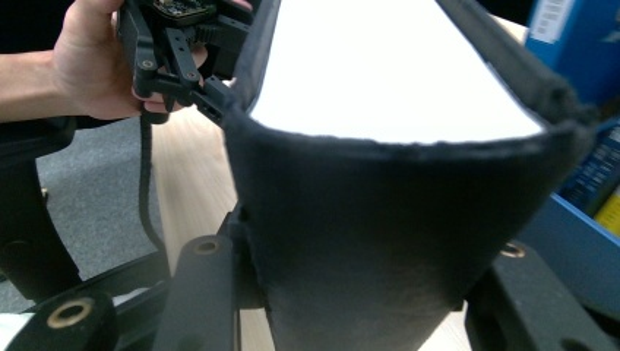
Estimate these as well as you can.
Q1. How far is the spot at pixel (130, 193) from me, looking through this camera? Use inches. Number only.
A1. 50.5

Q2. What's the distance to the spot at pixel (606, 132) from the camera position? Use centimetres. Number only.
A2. 20.3

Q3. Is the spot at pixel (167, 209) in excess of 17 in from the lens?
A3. No

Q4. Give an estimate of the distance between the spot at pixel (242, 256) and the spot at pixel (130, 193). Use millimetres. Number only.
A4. 1396

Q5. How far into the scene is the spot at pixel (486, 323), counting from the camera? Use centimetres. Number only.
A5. 6.7

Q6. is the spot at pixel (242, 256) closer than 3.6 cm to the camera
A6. No

